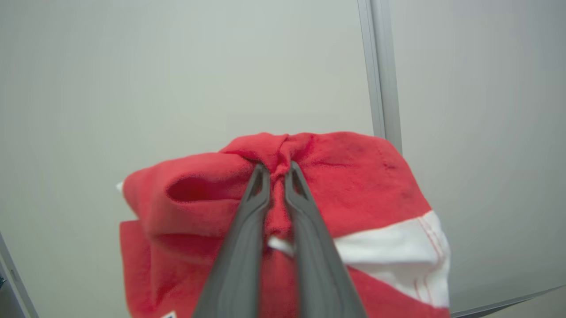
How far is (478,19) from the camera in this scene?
0.454m

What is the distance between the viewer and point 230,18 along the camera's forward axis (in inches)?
17.91

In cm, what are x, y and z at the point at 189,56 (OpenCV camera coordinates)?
(-20.2, -21.5, 46.5)

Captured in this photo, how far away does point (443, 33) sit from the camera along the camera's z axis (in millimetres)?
462

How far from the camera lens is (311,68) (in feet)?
1.562

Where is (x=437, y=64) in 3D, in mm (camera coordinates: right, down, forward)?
(352, -204, 477)

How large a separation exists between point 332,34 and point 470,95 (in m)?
0.356

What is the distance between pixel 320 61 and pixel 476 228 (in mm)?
607

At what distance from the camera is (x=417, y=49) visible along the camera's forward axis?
469 millimetres

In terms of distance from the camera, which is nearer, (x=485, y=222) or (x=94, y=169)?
(x=94, y=169)

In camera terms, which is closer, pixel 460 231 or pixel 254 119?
pixel 254 119

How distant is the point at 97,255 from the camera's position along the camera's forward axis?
0.543m

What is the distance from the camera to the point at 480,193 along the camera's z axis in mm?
546

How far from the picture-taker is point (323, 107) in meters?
0.491

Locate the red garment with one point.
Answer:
(353, 176)

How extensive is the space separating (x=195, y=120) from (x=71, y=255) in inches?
19.65

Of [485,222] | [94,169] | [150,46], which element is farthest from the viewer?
[485,222]

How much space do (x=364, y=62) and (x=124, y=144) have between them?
57.8cm
